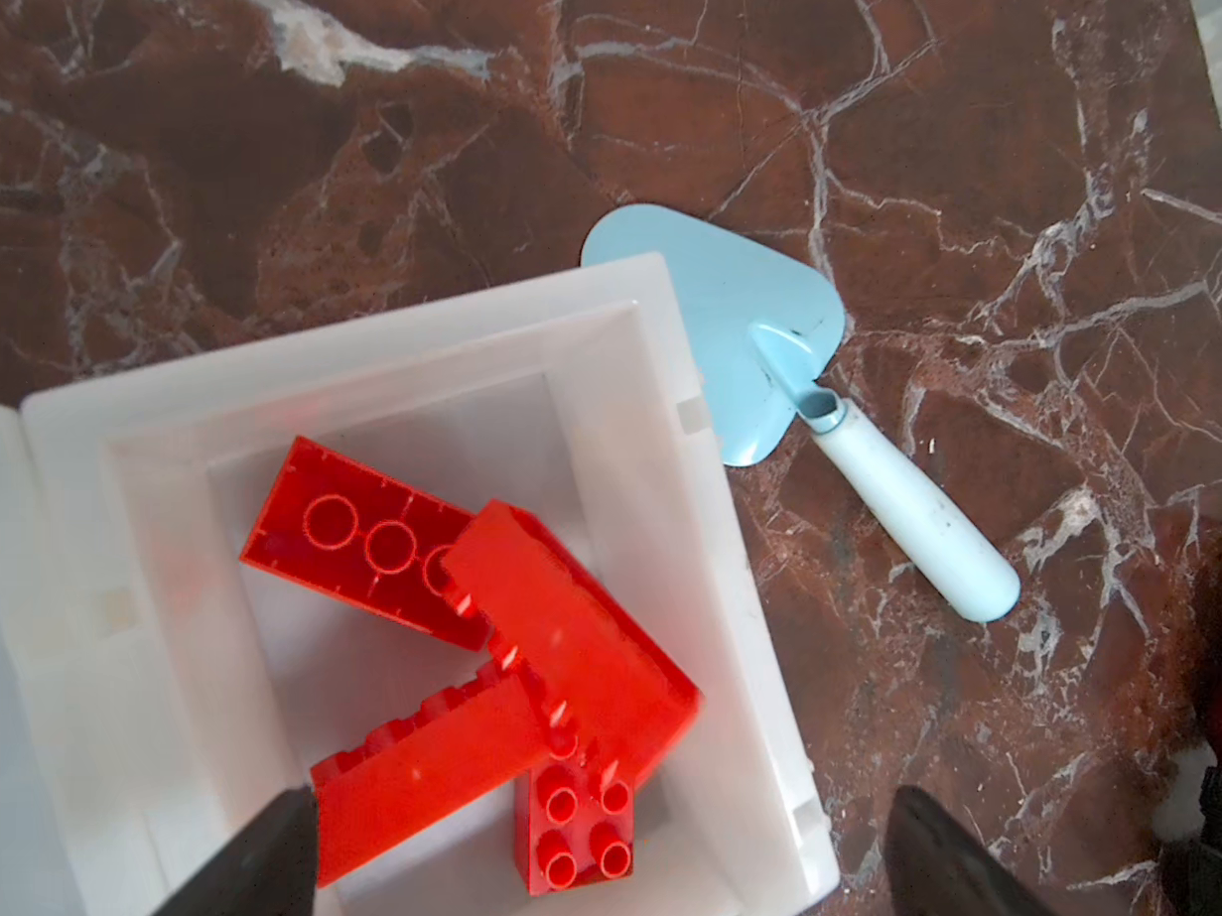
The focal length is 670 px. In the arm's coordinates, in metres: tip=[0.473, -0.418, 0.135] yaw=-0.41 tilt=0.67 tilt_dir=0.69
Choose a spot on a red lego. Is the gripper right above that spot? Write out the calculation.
Red lego: pixel (349, 535)
Where the gripper would land: (499, 716)
Gap right in the picture ≈ -0.033 m
Gap up in the picture ≈ 0.039 m
Picture right, in the arm's axes = (cos(yaw), sin(yaw)) = (cos(-0.41), sin(-0.41)) = (0.917, -0.399)
Picture up, in the arm's axes = (-sin(yaw), cos(yaw)) = (0.399, 0.917)
Move = gap right · picture right + gap up · picture up = -0.033 · (0.917, -0.399) + 0.039 · (0.399, 0.917) = (-0.015, 0.049) m
Target = tip + move = (0.473, -0.418) + (-0.015, 0.049) = (0.458, -0.369) m
Length of the move = √((-0.015)² + 0.049²) = 0.051 m
Lined up (within 0.02 m)? 0.051 ≥ 0.02, so no
